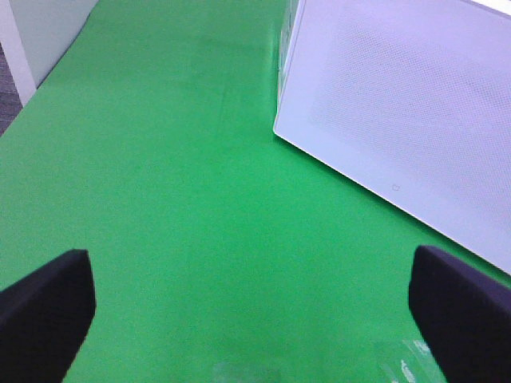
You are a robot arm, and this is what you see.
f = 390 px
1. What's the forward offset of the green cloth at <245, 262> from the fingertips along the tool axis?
24.9 centimeters
